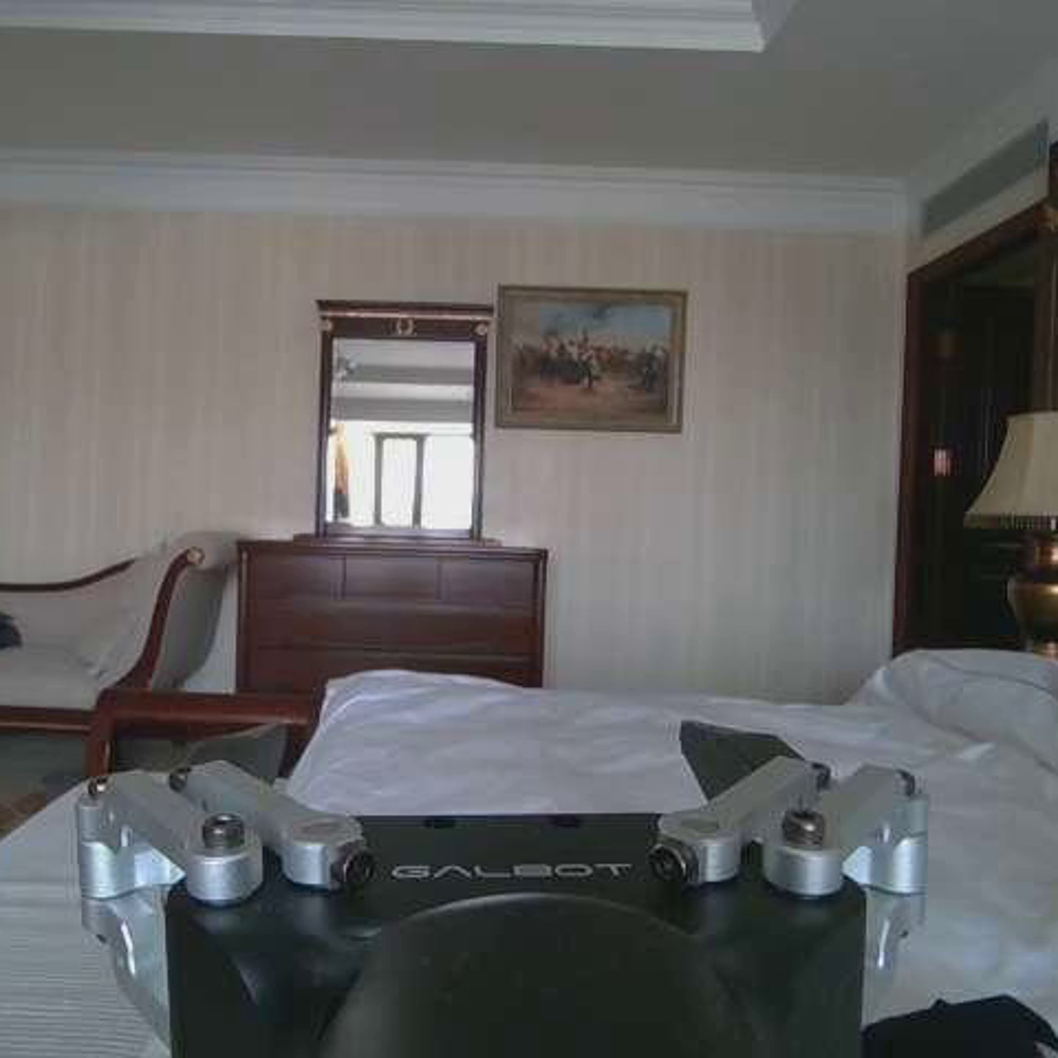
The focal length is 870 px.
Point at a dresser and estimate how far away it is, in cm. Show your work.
Pixel: (329, 607)
Opposite edges: (240, 614), (544, 619)
Size in pixels = sqrt((544 - 240)**2 + (619 - 614)**2) = 304 px
Real size ~ 114.2 cm
Depth = focal length * real size / size in pixels = 870 * 114.2 / 304 = 326.8 cm
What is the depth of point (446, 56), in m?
2.852
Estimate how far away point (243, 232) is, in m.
3.726
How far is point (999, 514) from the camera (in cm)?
242.7
